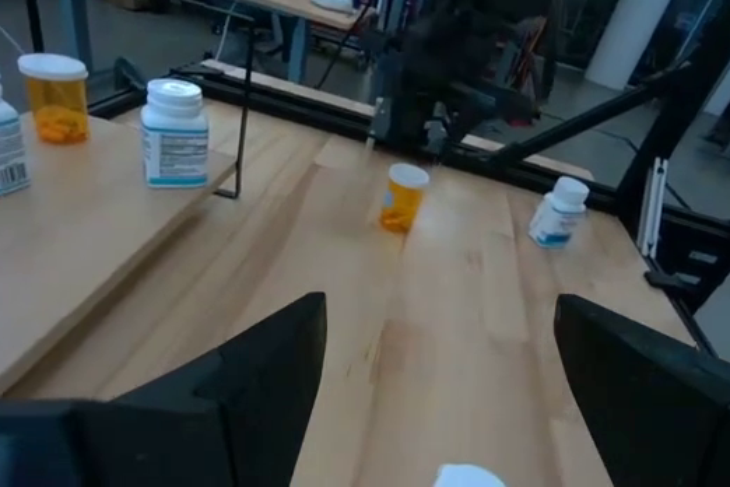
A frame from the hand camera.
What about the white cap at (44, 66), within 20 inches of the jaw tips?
yes

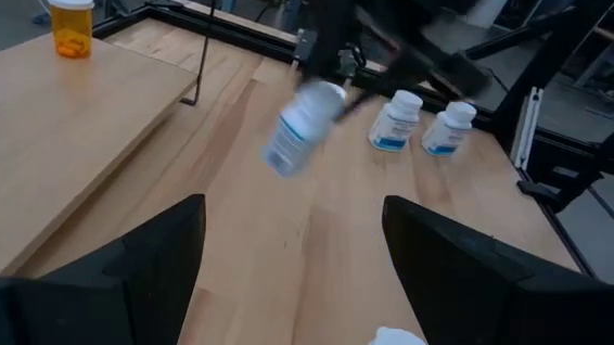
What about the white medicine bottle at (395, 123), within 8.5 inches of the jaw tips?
no

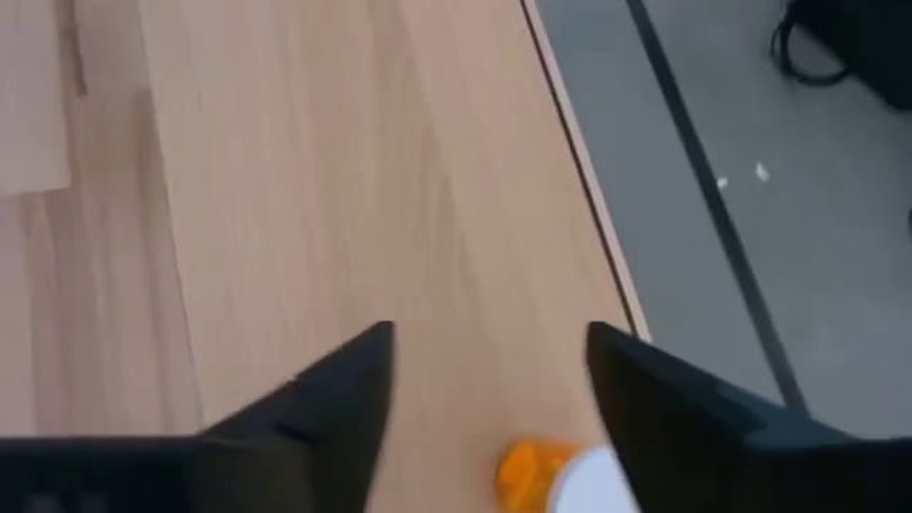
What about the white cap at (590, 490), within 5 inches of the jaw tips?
yes

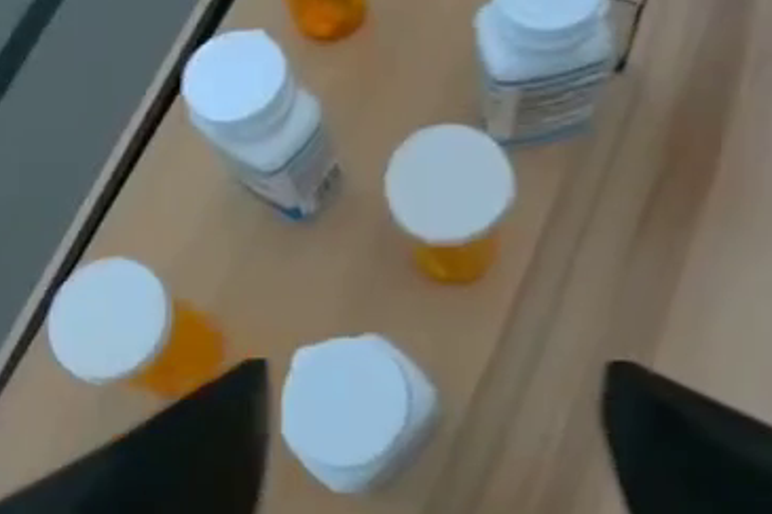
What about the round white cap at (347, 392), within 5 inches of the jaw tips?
yes

